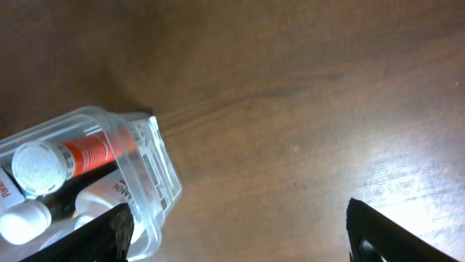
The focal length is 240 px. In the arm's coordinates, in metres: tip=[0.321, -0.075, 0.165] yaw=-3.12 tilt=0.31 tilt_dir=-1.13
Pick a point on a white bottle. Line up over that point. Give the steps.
White bottle: at (107, 193)
Spot straight below the gripper: (251, 138)
Gap right in the image ≈ -0.117 m
Gap up in the image ≈ -0.032 m
Image right, in the arm's axes = (cos(yaw), sin(yaw)) = (cos(-3.12), sin(-3.12)) = (-1.000, -0.022)
Image up, in the arm's axes = (-sin(yaw), cos(yaw)) = (0.022, -1.000)
Move = gap right · image right + gap up · image up = -0.117 · (-1.000, -0.022) + (-0.032) · (0.022, -1.000) = (0.116, 0.035) m
New position = tip + move = (0.321, -0.075) + (0.116, 0.035) = (0.437, -0.040) m
Length of the move = √(0.116² + 0.035²) = 0.121 m
Lined up before moving (within 0.02 m)? 0.121 ≥ 0.02, so no
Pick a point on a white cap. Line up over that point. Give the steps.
White cap: at (26, 219)
Spot straight below the gripper: (251, 138)
Gap right in the image ≈ -0.173 m
Gap up in the image ≈ -0.049 m
Image right, in the arm's axes = (cos(yaw), sin(yaw)) = (cos(-3.12), sin(-3.12)) = (-1.000, -0.022)
Image up, in the arm's axes = (-sin(yaw), cos(yaw)) = (0.022, -1.000)
Move = gap right · image right + gap up · image up = -0.173 · (-1.000, -0.022) + (-0.049) · (0.022, -1.000) = (0.172, 0.053) m
New position = tip + move = (0.321, -0.075) + (0.172, 0.053) = (0.493, -0.022) m
Length of the move = √(0.172² + 0.053²) = 0.180 m
Lined up before moving (within 0.02 m)? 0.180 ≥ 0.02, so no
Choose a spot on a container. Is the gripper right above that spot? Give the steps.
Container: at (152, 182)
Spot straight below the gripper: (251, 138)
Gap right in the image ≈ -0.086 m
Gap up in the image ≈ -0.030 m
Image right, in the arm's axes = (cos(yaw), sin(yaw)) = (cos(-3.12), sin(-3.12)) = (-1.000, -0.022)
Image up, in the arm's axes = (-sin(yaw), cos(yaw)) = (0.022, -1.000)
Move = gap right · image right + gap up · image up = -0.086 · (-1.000, -0.022) + (-0.030) · (0.022, -1.000) = (0.085, 0.032) m
New position = tip + move = (0.321, -0.075) + (0.085, 0.032) = (0.406, -0.043) m
Length of the move = √(0.085² + 0.032²) = 0.091 m
Lined up (within 0.02 m)? 0.091 ≥ 0.02, so no
